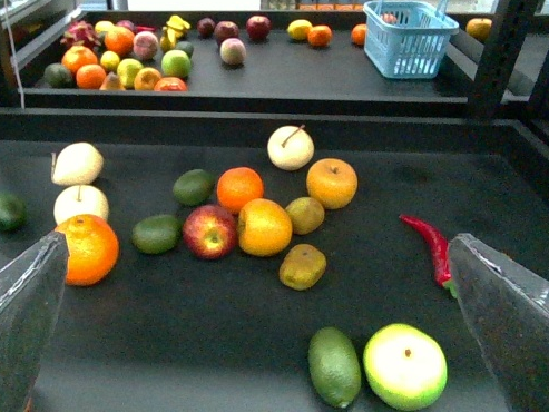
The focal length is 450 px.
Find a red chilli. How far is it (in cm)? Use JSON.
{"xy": [437, 244], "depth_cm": 66.8}
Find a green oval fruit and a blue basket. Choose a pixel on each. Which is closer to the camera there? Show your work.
Green oval fruit: at (334, 365), depth ≈ 48.2 cm
Blue basket: at (404, 38), depth ≈ 132.2 cm
Compare the depths: 48.2 < 132.2
Closer to the camera: green oval fruit
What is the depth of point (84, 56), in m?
1.312
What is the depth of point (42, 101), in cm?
106.4
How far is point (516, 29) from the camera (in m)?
0.868
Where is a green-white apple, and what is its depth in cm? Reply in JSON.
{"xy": [404, 365], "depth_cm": 46.9}
